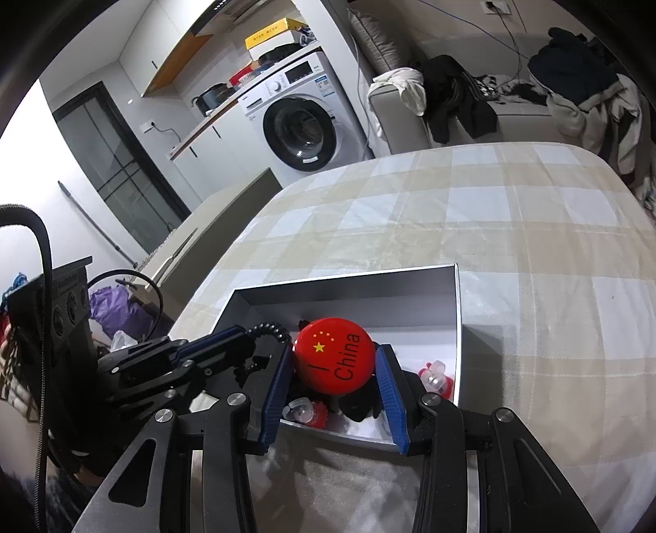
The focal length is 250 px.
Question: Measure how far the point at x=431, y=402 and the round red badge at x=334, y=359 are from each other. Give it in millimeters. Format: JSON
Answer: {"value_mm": 58}

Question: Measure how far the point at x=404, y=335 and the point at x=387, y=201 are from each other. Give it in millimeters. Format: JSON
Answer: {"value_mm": 210}

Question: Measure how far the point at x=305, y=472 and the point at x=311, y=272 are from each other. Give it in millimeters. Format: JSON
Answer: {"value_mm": 212}

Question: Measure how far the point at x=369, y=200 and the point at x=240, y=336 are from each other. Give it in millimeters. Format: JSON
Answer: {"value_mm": 272}

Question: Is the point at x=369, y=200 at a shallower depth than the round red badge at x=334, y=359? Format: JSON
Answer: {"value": false}

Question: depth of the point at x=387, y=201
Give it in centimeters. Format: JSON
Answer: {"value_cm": 32.7}

